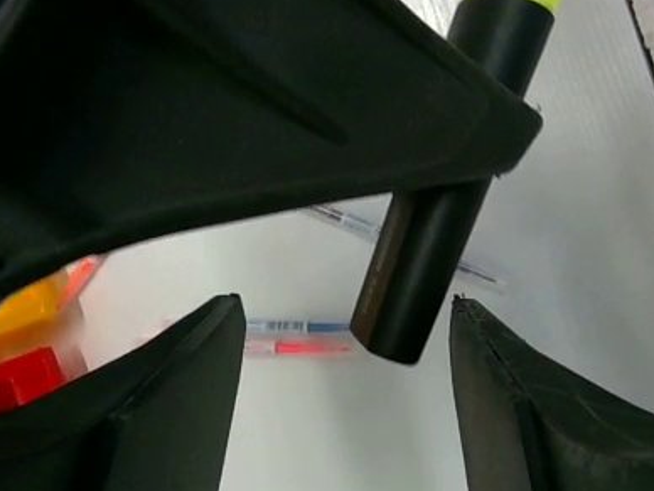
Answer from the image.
Prompt: Estimate, in the real 3D scene, the distance from the thin pink pen at [305, 348] to the point at [196, 193]. Reply in plain English.
Response: Straight-line distance, the thin pink pen at [305, 348] to the point at [196, 193]: 30.3cm.

Prompt: Give the 3D distance separating the point at [78, 178] and the point at [255, 102]. Answer in a sentence.
Response: In the real scene, the point at [78, 178] and the point at [255, 102] are separated by 3.0cm, point to point.

Prompt: is the point at [353, 439] more distant from the lens than the point at [255, 102]
True or false?
Response: true

Prompt: Give the 3D distance separating the point at [228, 238] and the point at [602, 237]. Answer in a sentence.
Response: A straight line from the point at [228, 238] to the point at [602, 237] would be 22.1cm long.

Prompt: Please determine how far apart the point at [34, 432] and the point at [353, 439] are. Answer in a sentence.
Response: A string stretched from the point at [34, 432] to the point at [353, 439] would measure 33.4cm.

